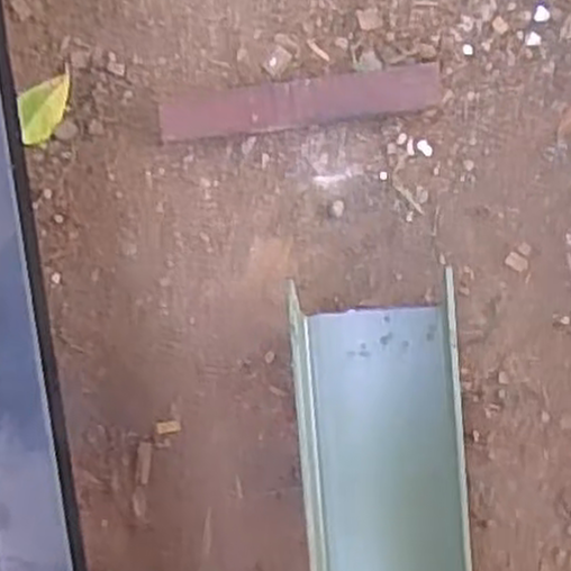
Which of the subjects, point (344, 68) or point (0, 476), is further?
point (344, 68)

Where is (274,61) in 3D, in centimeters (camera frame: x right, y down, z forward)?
(-0.7, -22.3, 91.1)

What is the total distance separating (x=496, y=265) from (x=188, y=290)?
322 millimetres

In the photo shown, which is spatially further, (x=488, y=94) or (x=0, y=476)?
(x=488, y=94)

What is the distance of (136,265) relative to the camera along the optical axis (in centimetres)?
93.9

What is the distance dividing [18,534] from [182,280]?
0.33 metres

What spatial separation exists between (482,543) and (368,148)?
0.42m

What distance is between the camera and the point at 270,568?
36.13 inches

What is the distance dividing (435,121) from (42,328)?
0.43m

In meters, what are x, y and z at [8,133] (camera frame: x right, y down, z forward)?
(-0.206, -0.113, 0.712)

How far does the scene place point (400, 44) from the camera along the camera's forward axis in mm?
883

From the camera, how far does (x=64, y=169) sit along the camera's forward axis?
959 mm

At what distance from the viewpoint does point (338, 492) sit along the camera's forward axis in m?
0.86

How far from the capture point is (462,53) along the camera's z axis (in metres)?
0.87

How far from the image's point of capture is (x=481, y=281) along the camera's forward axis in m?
0.87

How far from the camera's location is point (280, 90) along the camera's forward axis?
35.32 inches

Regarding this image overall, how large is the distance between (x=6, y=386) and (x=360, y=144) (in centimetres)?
41.5

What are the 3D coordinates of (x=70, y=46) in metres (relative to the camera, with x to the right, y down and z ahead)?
(-0.216, -0.242, 0.964)

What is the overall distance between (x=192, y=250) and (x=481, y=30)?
14.47 inches

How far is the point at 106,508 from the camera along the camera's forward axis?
0.95m

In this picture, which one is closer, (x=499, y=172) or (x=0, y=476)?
(x=0, y=476)
